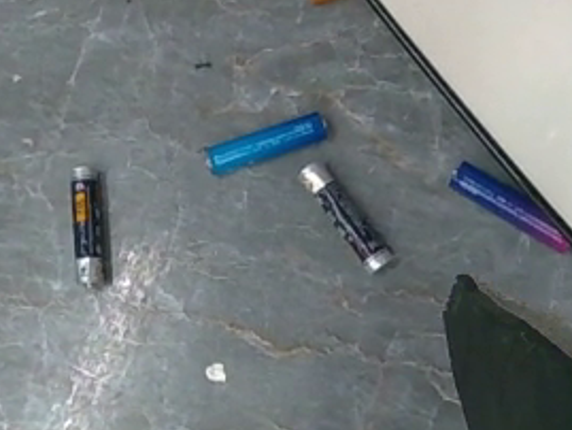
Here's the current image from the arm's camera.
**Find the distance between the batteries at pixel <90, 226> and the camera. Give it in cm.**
29.1 cm

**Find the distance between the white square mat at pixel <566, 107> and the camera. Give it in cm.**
27.7 cm

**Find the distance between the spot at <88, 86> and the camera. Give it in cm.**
30.9 cm

